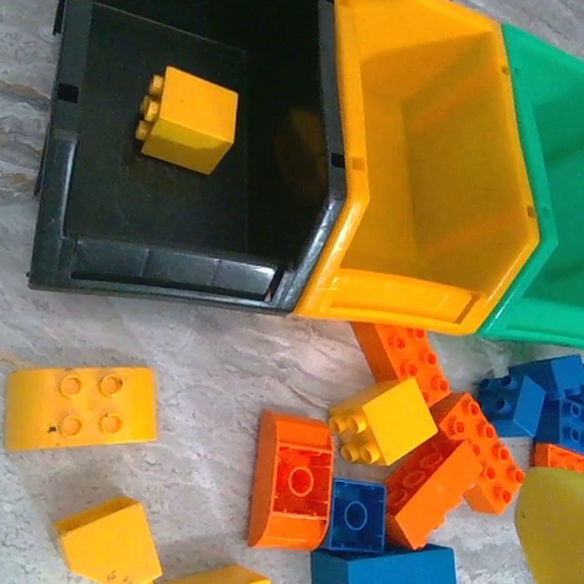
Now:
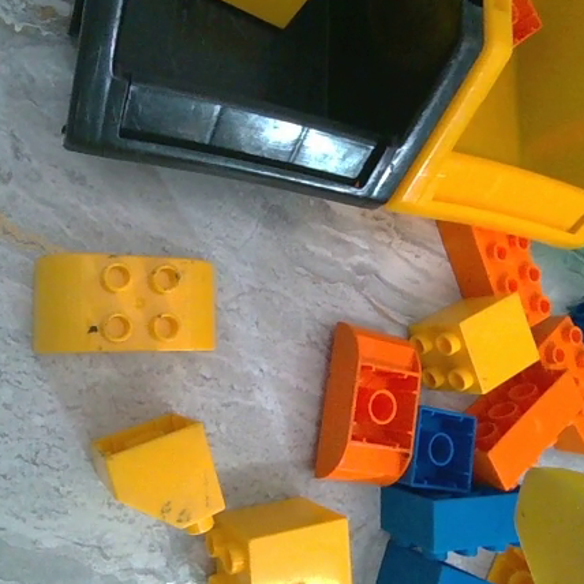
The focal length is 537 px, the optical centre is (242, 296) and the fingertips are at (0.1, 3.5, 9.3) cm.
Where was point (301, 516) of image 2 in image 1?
[232, 580]
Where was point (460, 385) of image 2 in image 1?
[369, 458]
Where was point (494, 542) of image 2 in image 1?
out of view
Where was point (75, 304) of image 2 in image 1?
[38, 409]
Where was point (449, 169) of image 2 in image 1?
[341, 283]
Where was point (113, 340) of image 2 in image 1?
[69, 437]
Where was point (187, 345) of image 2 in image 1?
[130, 438]
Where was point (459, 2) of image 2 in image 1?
[326, 165]
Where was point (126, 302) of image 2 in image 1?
[79, 405]
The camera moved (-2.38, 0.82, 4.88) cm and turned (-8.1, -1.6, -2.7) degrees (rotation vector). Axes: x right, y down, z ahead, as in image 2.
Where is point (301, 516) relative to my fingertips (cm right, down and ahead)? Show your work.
Match in image 1: (232, 580)
Lens distortion: small
Corrected for the turn = (232, 580) rotated by (8.1, 1.6, 2.7) degrees = (236, 489)
Disparity in x = 236 - 301 = -65 px
Pixels from centre = 236 - 242 = -6 px
Depth = (focal length * move right - pixels from centre * move ahead) / disparity = (537 * (-2.38) - (-6) * 4.88) / (-65) = (-1278.06 - (-29.28)) / (-65) = -1248.78 / (-65) = 19.2 cm
Right of the camera = (x - centre x) * depth / focal length = (301 - 242) * 19.2 / 537 = 2.1 cm
Down from the camera = (y - centre y) * depth / focal length = (516 - 296) * 19.2 / 537 = 7.9 cm
Offset = (right, down, depth) - fingertips = (2.1, 7.9, 19.2) - (0.1, 3.5, 9.3) = (2.0, 4.4, 9.9) cm
Is that point where the fingertips would close? no
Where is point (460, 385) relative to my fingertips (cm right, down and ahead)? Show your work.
Match in image 1: (369, 458)
Lens distortion: small
Corrected for the turn = (369, 458) rotated by (8.1, 1.6, 2.7) degrees = (375, 385)
Disparity in x = 375 - 460 = -85 px
Pixels from centre = 375 - 242 = 133 px
Depth = (focal length * move right - pixels from centre * move ahead) / disparity = (537 * (-2.38) - 133 * 4.88) / (-85) = (-1278.06 - 649.04) / (-85) = -1927.1 / (-85) = 22.7 cm
Right of the camera = (x - centre x) * depth / focal length = (460 - 242) * 22.7 / 537 = 9.2 cm
Down from the camera = (y - centre y) * depth / focal length = (385 - 296) * 22.7 / 537 = 3.8 cm
Offset = (right, down, depth) - fingertips = (9.2, 3.8, 22.7) - (0.1, 3.5, 9.3) = (9.1, 0.3, 13.4) cm
Is that point where the fingertips would close? no
